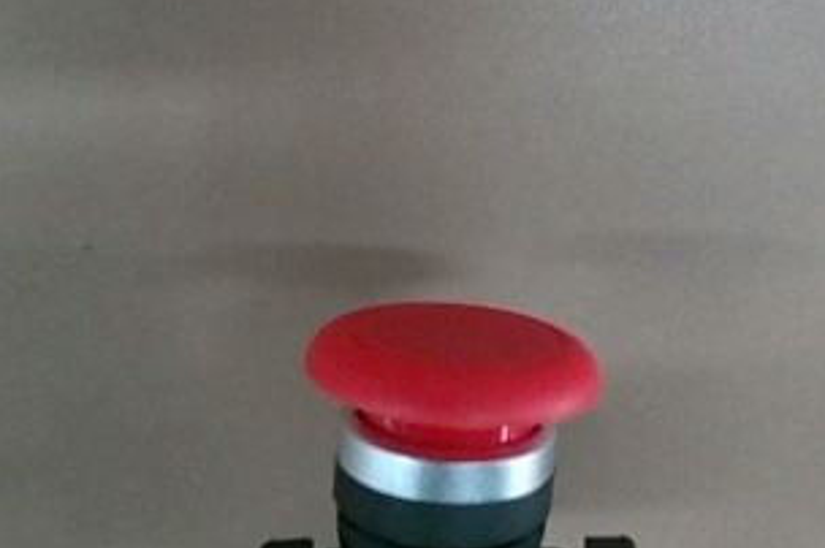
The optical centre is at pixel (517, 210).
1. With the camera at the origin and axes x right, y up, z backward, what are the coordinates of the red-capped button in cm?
(-0.8, -2.1, -12.7)
